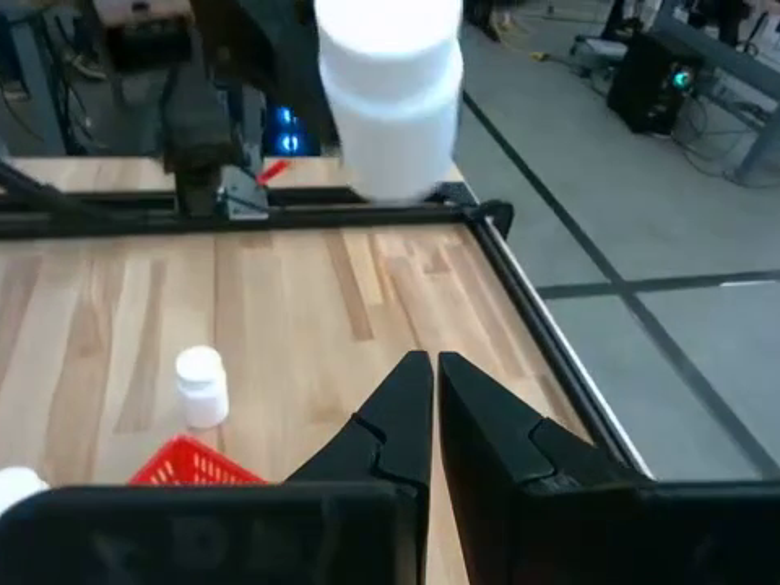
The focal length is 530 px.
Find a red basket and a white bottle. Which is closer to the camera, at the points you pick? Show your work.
Red basket: at (187, 463), depth: about 41.0 cm
White bottle: at (389, 43), depth: about 12.1 cm
Depths: 12.1 < 41.0
Closer: white bottle
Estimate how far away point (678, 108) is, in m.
3.340
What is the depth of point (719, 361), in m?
1.920
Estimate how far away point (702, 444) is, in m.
1.630
